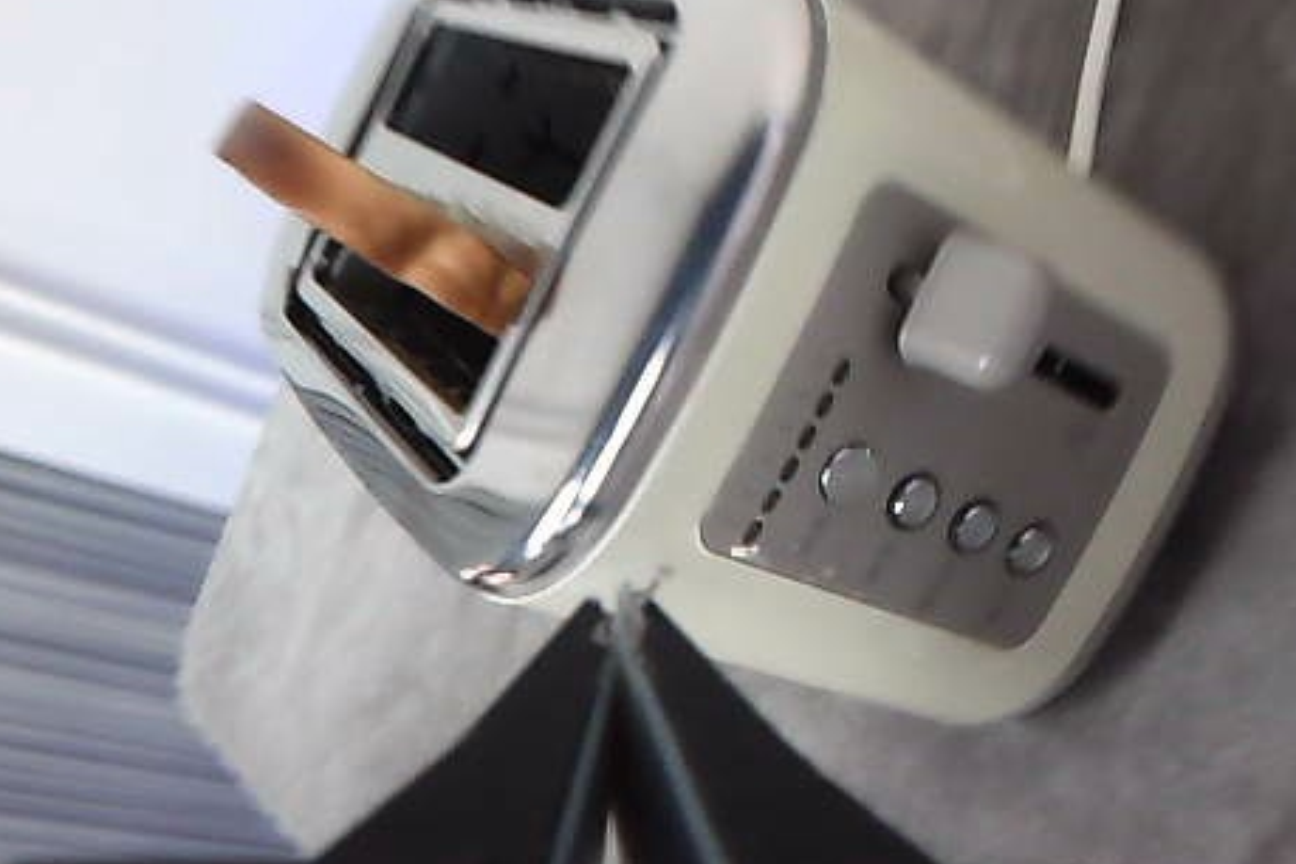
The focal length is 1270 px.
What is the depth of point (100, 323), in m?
1.301
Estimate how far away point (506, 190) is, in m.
0.307
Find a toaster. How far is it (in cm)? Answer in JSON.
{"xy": [854, 382], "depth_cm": 25.7}
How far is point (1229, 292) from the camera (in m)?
0.353
